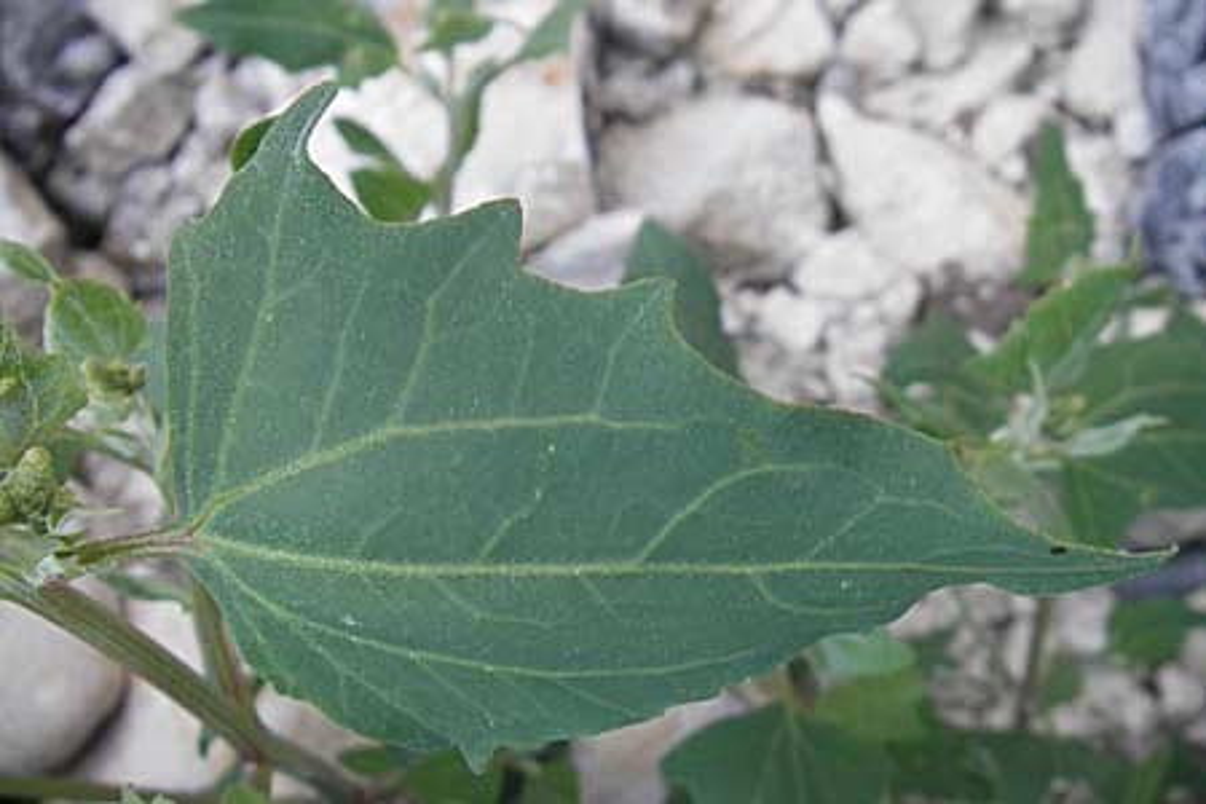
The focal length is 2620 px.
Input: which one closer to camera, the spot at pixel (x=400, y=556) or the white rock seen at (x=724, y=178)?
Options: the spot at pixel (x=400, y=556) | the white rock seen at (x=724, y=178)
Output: the spot at pixel (x=400, y=556)
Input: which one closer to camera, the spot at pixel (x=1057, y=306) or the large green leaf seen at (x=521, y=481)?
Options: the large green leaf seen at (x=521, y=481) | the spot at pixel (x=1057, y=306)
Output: the large green leaf seen at (x=521, y=481)
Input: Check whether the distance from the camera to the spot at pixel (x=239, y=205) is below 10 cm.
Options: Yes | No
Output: No
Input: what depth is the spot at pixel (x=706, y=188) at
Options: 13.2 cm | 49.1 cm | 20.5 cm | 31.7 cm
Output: 31.7 cm
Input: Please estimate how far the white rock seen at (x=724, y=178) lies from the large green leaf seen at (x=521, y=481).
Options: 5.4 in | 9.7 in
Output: 5.4 in
